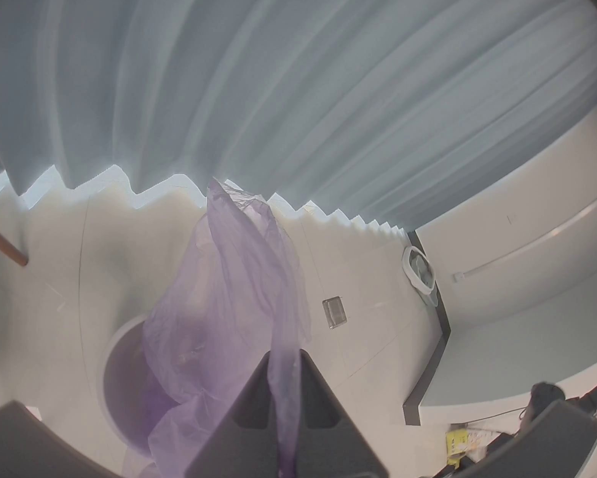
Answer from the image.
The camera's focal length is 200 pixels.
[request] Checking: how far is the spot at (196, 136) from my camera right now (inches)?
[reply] 16.3 in
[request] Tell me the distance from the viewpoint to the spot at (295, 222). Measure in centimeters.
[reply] 86.2 cm
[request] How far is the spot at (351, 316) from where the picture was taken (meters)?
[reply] 0.816 m
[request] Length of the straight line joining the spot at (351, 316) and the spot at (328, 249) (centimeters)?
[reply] 31.6 cm
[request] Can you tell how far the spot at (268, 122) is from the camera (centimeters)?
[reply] 47.0 cm
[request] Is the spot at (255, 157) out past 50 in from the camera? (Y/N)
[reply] N
